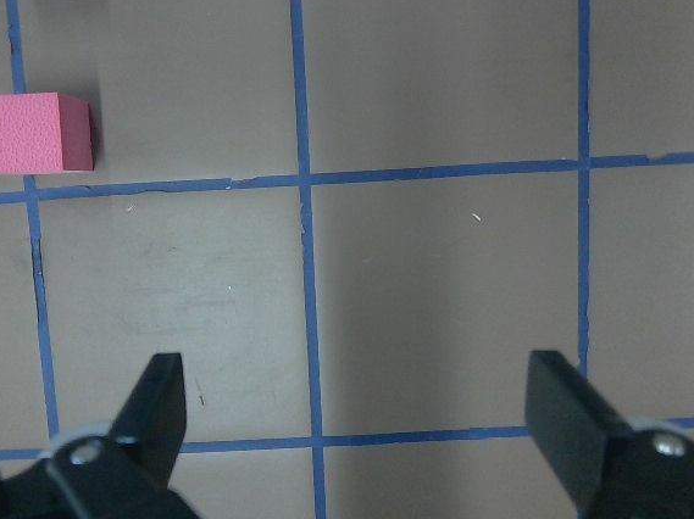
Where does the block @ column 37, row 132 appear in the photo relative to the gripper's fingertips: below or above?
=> above
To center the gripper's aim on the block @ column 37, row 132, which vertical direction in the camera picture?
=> up
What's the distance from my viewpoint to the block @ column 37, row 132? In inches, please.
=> 17
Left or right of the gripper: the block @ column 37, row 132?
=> left
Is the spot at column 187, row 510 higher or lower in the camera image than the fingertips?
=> lower
